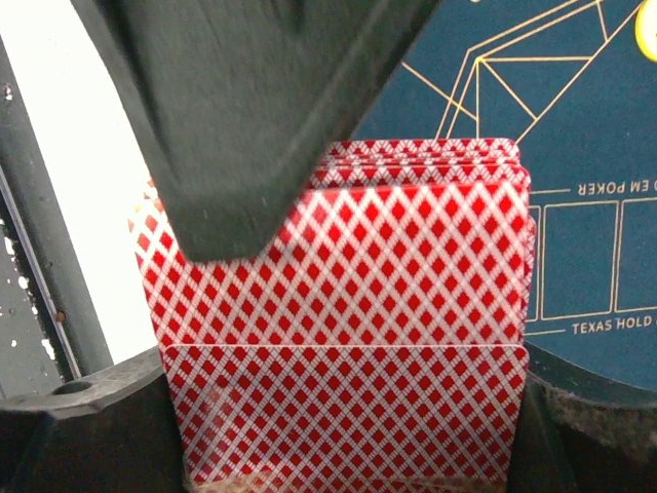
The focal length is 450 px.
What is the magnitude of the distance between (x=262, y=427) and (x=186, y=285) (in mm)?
31

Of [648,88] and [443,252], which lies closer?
[443,252]

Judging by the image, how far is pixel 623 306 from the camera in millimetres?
340

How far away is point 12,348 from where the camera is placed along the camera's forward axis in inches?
12.09

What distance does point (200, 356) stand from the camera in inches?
3.22

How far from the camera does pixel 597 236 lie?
327 mm

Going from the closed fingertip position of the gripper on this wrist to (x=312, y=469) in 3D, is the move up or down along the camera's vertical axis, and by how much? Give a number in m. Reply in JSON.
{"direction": "down", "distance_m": 0.024}

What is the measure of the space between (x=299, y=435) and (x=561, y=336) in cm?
31.9

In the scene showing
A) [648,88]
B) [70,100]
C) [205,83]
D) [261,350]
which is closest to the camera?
[205,83]

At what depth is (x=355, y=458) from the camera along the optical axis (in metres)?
0.085

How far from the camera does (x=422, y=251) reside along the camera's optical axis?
0.237 ft

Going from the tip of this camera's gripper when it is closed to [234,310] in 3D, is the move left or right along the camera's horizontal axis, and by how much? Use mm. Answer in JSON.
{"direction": "left", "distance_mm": 22}

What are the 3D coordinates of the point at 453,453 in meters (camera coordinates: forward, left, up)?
(0.084, -0.024, -0.040)

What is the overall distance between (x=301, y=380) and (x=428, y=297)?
0.091 ft

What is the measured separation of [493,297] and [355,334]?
0.024m

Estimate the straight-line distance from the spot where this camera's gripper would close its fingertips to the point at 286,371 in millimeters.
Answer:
69

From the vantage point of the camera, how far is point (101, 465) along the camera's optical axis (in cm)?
6.1

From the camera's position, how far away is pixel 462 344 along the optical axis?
3.02 inches

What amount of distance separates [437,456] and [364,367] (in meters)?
0.024

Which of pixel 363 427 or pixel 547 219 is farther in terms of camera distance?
pixel 547 219

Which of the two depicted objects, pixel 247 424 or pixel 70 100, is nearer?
pixel 247 424

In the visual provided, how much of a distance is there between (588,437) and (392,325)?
0.033 metres

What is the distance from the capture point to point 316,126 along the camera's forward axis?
2.33 inches

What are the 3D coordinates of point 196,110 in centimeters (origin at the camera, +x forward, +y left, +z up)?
(6.1, 1.8, 1.8)

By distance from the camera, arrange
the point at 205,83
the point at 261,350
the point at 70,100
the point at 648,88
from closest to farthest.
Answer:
the point at 205,83 → the point at 261,350 → the point at 70,100 → the point at 648,88

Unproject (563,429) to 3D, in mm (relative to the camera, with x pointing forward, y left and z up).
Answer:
(61, -33, -26)

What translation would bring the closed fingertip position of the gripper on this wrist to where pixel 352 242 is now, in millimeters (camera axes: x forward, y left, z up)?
(-76, 2, 21)
